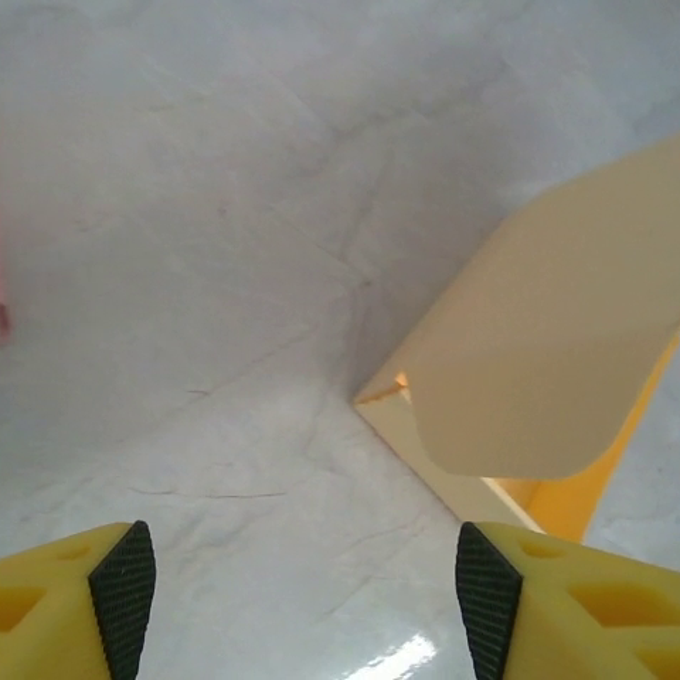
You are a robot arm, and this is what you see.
Distance the end effector must still advance to come level with the paper box at (513, 397) in millimetres? A rough figure will do. Reply in plain English. Something like 73 millimetres.
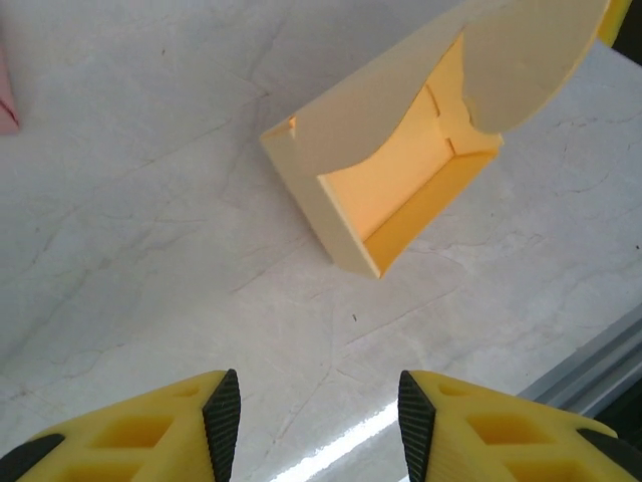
Distance the end effector must still advance to come level with the paper box at (406, 151) in millimetres? A rough figure will do. Reply in plain English. Something like 228 millimetres.
